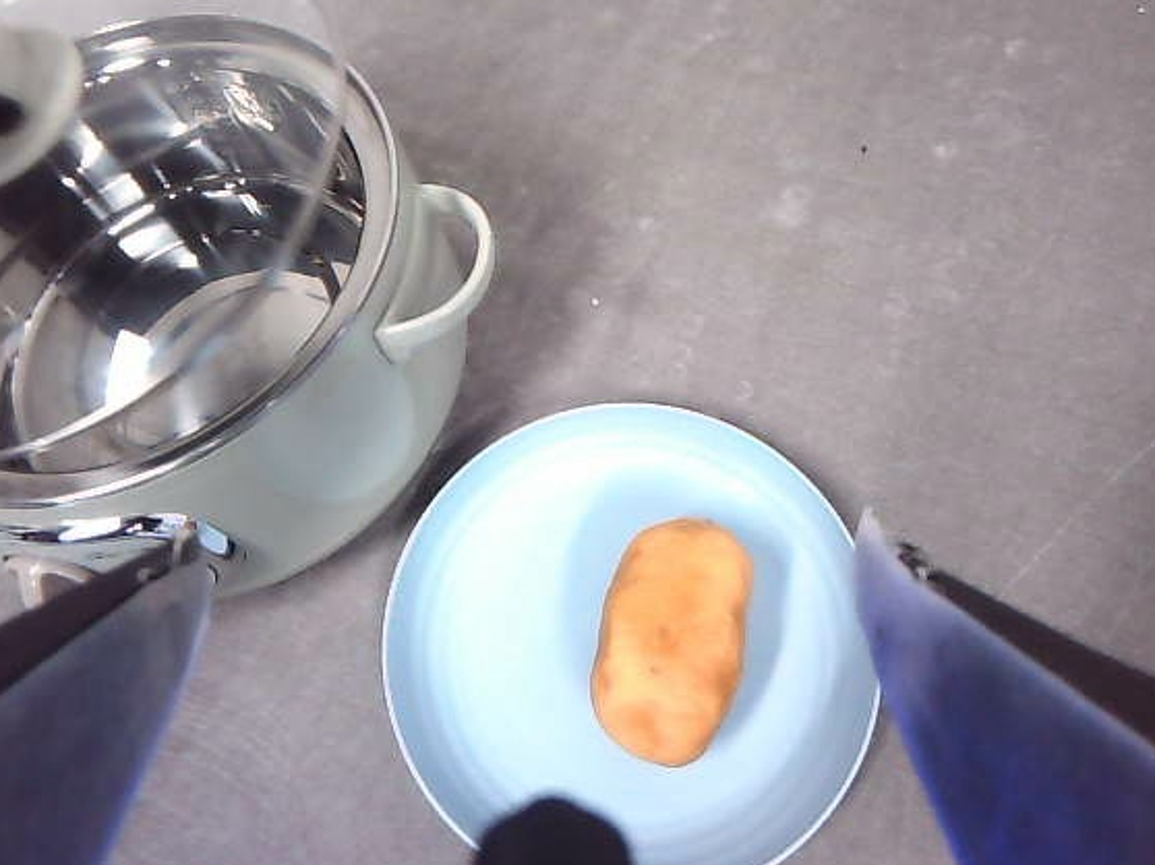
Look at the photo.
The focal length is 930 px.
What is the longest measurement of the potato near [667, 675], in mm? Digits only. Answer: 91
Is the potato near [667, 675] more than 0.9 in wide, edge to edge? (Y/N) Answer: Y.
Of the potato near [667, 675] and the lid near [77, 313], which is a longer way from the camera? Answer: lid
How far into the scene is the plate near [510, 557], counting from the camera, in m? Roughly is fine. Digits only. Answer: 0.42
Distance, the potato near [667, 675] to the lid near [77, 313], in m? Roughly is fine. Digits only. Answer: 0.33
